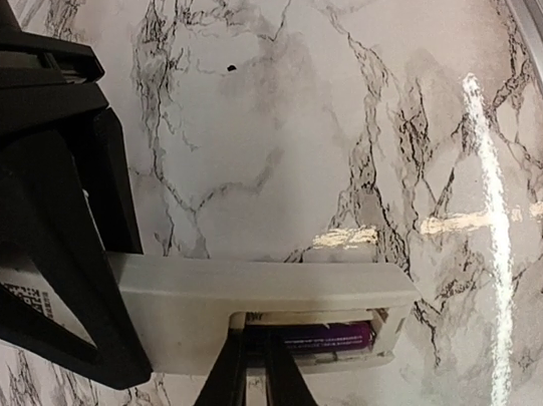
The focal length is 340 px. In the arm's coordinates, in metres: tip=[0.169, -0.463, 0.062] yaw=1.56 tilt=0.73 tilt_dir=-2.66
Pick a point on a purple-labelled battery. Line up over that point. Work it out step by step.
Purple-labelled battery: at (349, 336)
Going straight down, the gripper lands at: (256, 347)
Offset right in the picture ≈ 0.026 m
Offset up in the picture ≈ 0.001 m
Picture right, in the arm's axes = (cos(yaw), sin(yaw)) = (cos(1.56), sin(1.56)) = (0.011, 1.000)
Picture up, in the arm's axes = (-sin(yaw), cos(yaw)) = (-1.000, 0.011)
Move = offset right * picture right + offset up * picture up = 0.026 * (0.011, 1.000) + 0.001 * (-1.000, 0.011) = (-0.001, 0.026) m
New position = tip + move = (0.169, -0.463) + (-0.001, 0.026) = (0.168, -0.437) m
Distance to move = sqrt((-0.001)^2 + 0.026^2) = 0.026 m
Lined up already (within 0.02 m)? 0.026 >= 0.02, so no
